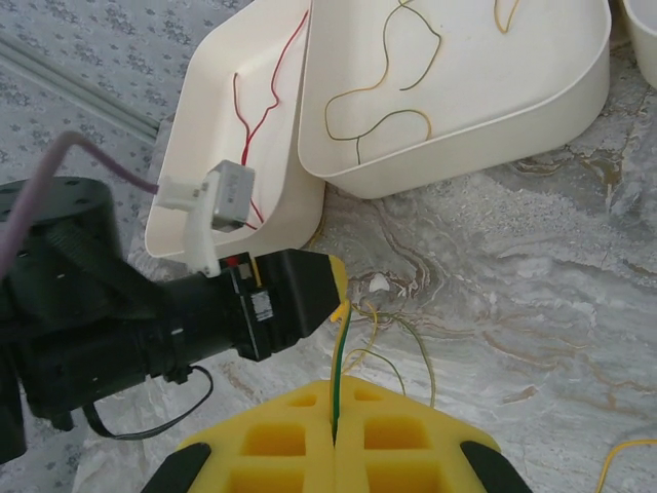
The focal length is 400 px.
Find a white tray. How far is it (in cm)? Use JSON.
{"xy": [505, 98], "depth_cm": 34.8}
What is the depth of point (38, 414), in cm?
20.4
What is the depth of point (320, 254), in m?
0.276
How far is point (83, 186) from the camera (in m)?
0.204
